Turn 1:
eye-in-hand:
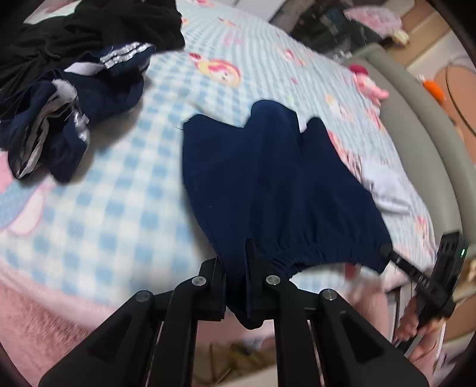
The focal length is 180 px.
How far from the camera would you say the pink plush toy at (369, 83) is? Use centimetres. 61.7
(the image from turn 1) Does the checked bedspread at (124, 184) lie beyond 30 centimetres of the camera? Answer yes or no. No
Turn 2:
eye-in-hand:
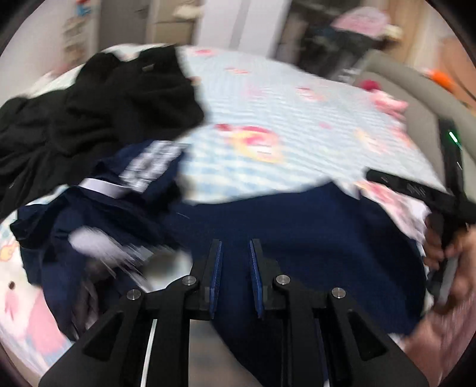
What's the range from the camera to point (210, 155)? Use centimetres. 27.1
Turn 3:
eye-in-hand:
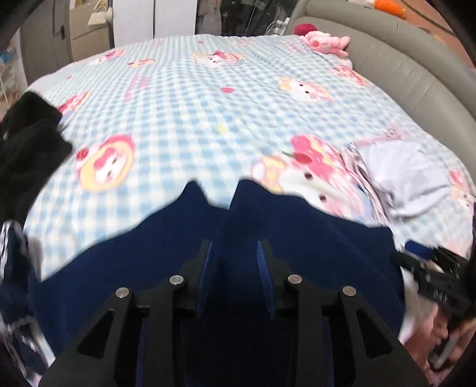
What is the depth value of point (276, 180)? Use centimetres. 24.0
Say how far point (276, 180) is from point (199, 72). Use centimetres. 41.1
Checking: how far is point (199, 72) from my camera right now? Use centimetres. 42.4
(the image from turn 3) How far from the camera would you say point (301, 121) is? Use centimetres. 33.7
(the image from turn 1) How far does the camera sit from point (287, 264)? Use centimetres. 16.9
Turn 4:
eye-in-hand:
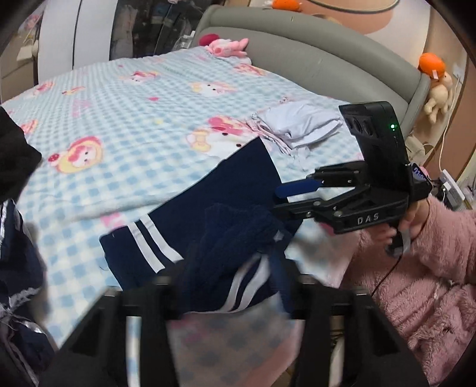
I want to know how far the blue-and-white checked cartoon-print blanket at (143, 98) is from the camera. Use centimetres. 43.5
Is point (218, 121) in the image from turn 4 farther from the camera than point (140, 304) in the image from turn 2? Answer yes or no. Yes
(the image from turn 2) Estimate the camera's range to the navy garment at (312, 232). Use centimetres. 20.3
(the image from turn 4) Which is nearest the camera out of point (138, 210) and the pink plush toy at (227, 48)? point (138, 210)
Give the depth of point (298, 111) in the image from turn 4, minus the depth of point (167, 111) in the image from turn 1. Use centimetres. 21.3
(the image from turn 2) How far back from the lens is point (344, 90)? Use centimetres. 77.0
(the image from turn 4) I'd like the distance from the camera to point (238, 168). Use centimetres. 24.3
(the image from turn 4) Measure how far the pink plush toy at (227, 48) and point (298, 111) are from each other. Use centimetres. 62.7
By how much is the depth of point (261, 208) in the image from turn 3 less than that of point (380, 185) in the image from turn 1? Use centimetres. 16.0
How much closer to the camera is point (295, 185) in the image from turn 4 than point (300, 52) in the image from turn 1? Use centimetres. 49.9
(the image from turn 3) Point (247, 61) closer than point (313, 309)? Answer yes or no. No
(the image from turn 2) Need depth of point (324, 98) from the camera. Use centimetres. 67.8
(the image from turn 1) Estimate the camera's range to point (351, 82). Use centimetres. 67.4
